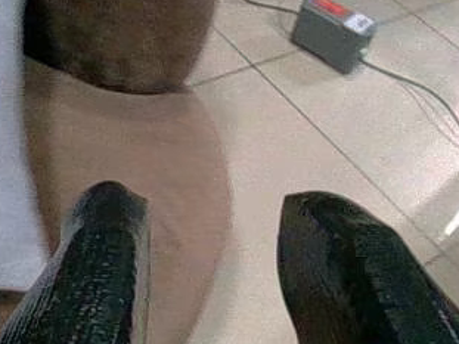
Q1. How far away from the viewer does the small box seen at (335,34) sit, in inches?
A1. 54.6 in.

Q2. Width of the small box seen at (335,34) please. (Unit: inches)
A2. 4.9 in.

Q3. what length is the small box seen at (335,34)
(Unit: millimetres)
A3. 174 mm.

